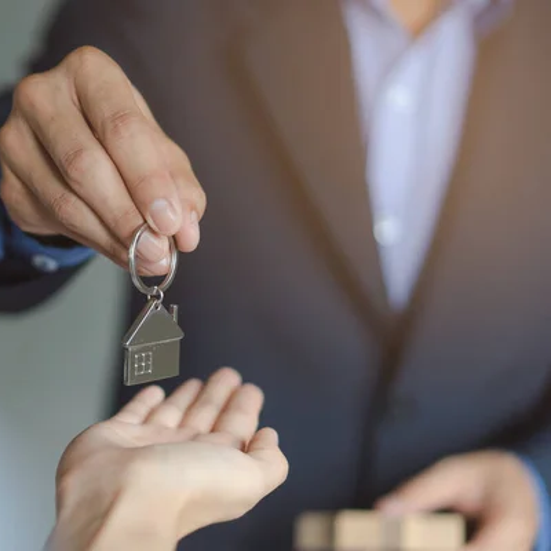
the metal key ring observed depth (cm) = 45.9
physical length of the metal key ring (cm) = 2.9
